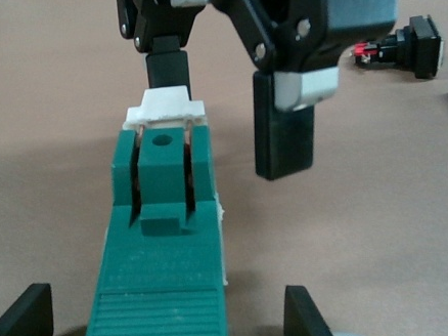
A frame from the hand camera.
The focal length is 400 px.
Operator: the move, not forward, that aims the claw at the dark-green block at <160, 288>? Tell me briefly.
Robot: Just 0.0 inches left and 0.9 inches up.
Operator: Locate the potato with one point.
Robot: I'd need a view that shows the potato, and this one doesn't.
